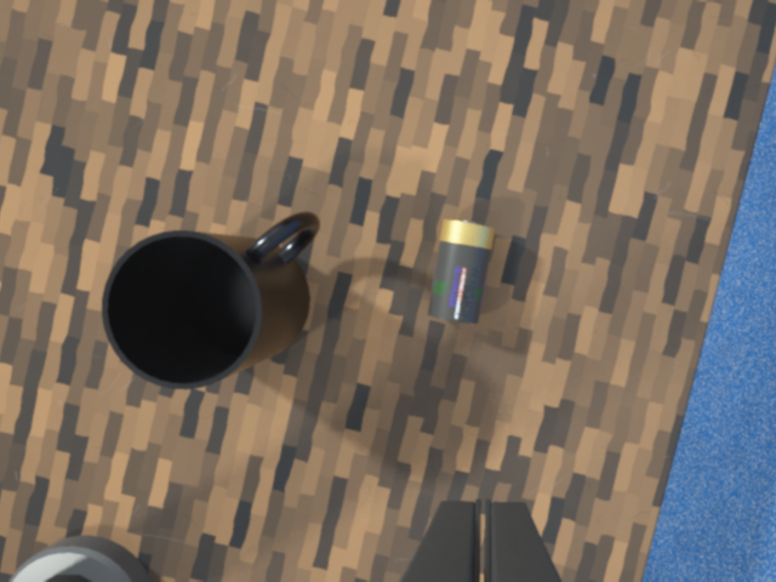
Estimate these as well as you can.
Find: distance between gripper tips and the battery. Give it in mm. Number only. 275
Sideways adjustment for the mug (mm)? left 182
How far are the pincers' tips from point <260, 150> (mm)? Number only. 358
Are my fingertips within 200 mm of point <412, 68>? Answer yes or no. no
If the end effector should aim straight at point <189, 89>, what in-plane move is needed (mm)? left 194, up 57
how far is the mug in front of gripper along the direction its pointing
Give it in mm. Number only. 288
